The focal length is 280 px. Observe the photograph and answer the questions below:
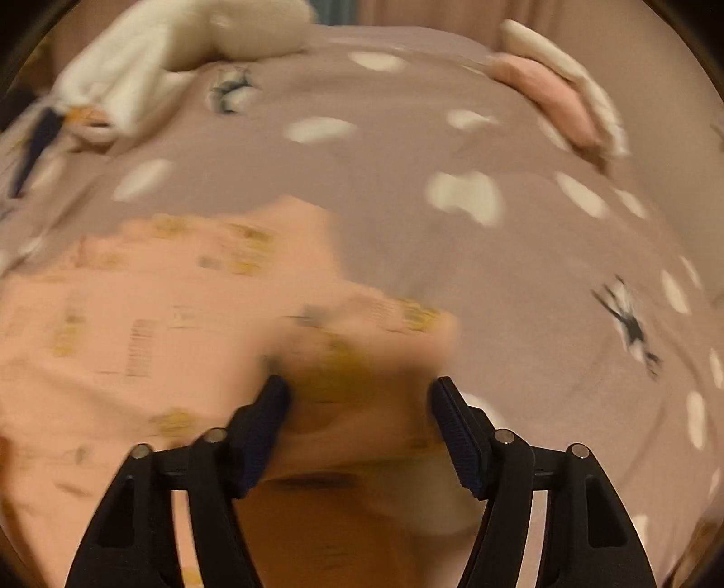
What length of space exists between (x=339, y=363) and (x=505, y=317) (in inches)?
3.74

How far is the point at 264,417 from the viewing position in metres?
0.08

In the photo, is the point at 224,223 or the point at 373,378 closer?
the point at 373,378

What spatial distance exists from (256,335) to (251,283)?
0.03m

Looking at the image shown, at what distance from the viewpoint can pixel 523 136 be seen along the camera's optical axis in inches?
10.84

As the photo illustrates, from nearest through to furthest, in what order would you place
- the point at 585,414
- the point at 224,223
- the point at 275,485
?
the point at 275,485 < the point at 585,414 < the point at 224,223

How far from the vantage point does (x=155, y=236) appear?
146 mm

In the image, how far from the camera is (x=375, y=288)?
0.466ft

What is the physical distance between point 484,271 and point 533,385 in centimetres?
7.2

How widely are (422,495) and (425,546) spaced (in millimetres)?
25

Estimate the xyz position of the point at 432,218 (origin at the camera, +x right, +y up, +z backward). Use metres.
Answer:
(0.047, 0.060, -0.172)

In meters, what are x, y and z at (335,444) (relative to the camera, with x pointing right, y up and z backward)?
(-0.010, -0.051, -0.098)

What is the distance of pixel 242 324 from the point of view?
118 millimetres

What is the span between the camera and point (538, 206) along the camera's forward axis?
200 millimetres

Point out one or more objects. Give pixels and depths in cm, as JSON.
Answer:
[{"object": "garment", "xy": [180, 315], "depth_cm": 11.8}]

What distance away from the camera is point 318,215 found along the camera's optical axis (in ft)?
0.52

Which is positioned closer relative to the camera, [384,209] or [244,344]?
[244,344]

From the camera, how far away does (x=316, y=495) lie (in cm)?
9.0
